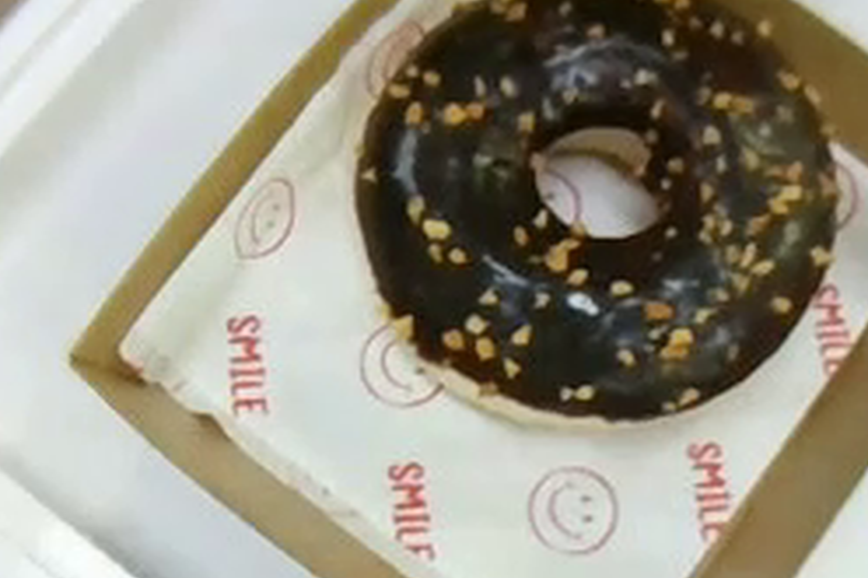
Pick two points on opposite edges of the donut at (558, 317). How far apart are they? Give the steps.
Physical span: about 9.0 cm
Opposite edges: (358, 196), (838, 196)
Span in pixels = 838 - 358 = 480 px
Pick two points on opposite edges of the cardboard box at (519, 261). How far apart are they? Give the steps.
Physical span: about 13.2 cm
Opposite edges: (276, 88), (846, 495)
Span in pixels = sqrt((846 - 276)^2 + (495 - 88)^2) = 700 px
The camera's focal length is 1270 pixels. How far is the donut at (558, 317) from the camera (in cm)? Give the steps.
Distance from the camera = focal length * physical span / span in pixels = 1270 * 9.0 / 480 = 23.8 cm
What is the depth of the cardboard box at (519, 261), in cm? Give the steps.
Distance from the camera = focal length * physical span / span in pixels = 1270 * 13.2 / 700 = 23.9 cm
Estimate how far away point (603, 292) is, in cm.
22.3
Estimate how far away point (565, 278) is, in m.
0.223
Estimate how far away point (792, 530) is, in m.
0.236
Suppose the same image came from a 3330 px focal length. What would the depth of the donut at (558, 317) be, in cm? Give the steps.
Distance from the camera = focal length * physical span / span in pixels = 3330 * 9.0 / 480 = 62.4 cm
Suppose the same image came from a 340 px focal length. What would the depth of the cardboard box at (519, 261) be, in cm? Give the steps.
Distance from the camera = focal length * physical span / span in pixels = 340 * 13.2 / 700 = 6.4 cm
